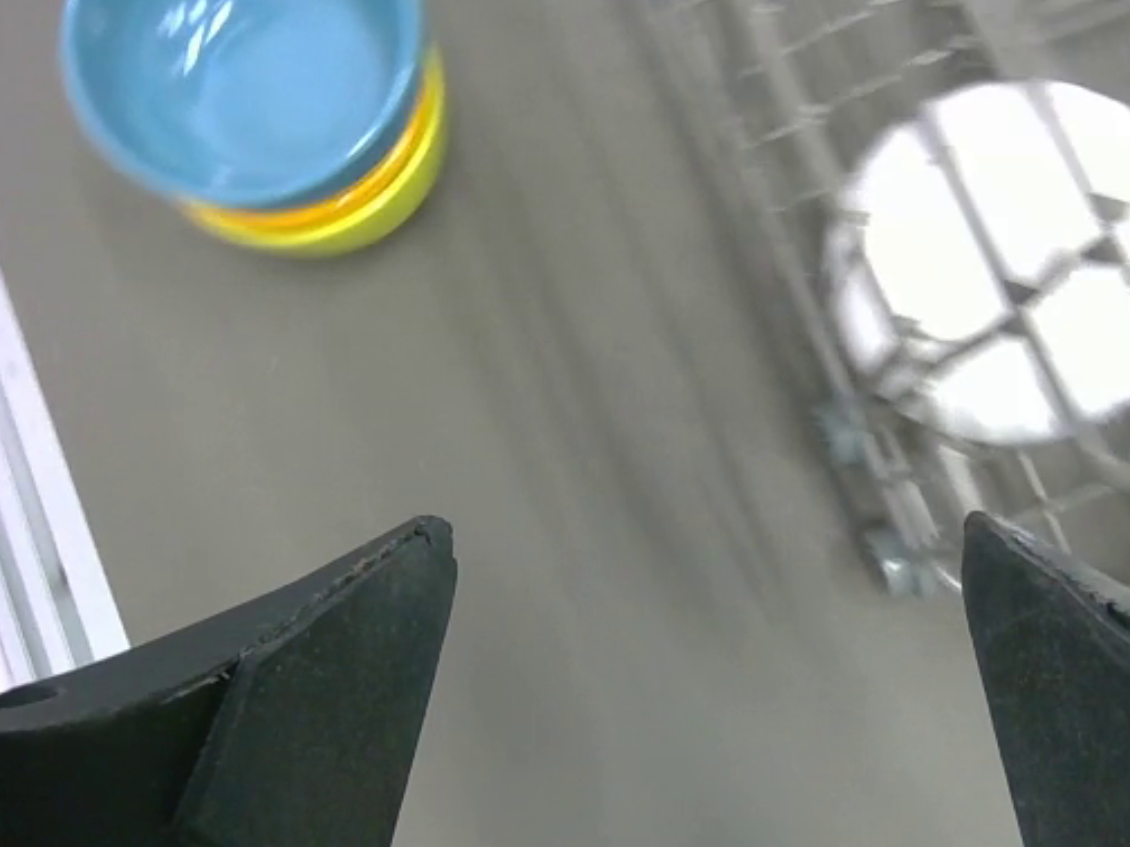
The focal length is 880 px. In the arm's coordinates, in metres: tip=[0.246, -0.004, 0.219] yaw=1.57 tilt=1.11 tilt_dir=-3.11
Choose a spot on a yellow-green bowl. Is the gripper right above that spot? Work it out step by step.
Yellow-green bowl: pixel (375, 207)
Where the gripper would land: (744, 596)
Gap right in the image ≈ -0.131 m
Gap up in the image ≈ 0.139 m
Image right, in the arm's axes = (cos(yaw), sin(yaw)) = (cos(1.57), sin(1.57)) = (0.001, 1.000)
Image up, in the arm's axes = (-sin(yaw), cos(yaw)) = (-1.000, 0.001)
Move = gap right · image right + gap up · image up = -0.131 · (0.001, 1.000) + 0.139 · (-1.000, 0.001) = (-0.139, -0.131) m
New position = tip + move = (0.246, -0.004) + (-0.139, -0.131) = (0.107, -0.135) m
Length of the move = √((-0.139)² + (-0.131)²) = 0.191 m
Lined up (within 0.02 m)? 0.191 ≥ 0.02, so no
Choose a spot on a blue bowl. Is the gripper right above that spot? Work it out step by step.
Blue bowl: pixel (243, 39)
Where the gripper would land: (744, 596)
Gap right in the image ≈ -0.178 m
Gap up in the image ≈ 0.198 m
Image right, in the arm's axes = (cos(yaw), sin(yaw)) = (cos(1.57), sin(1.57)) = (0.001, 1.000)
Image up, in the arm's axes = (-sin(yaw), cos(yaw)) = (-1.000, 0.001)
Move = gap right · image right + gap up · image up = -0.178 · (0.001, 1.000) + 0.198 · (-1.000, 0.001) = (-0.198, -0.178) m
New position = tip + move = (0.246, -0.004) + (-0.198, -0.178) = (0.048, -0.182) m
Length of the move = √((-0.198)² + (-0.178)²) = 0.266 m
Lined up (within 0.02 m)? 0.266 ≥ 0.02, so no
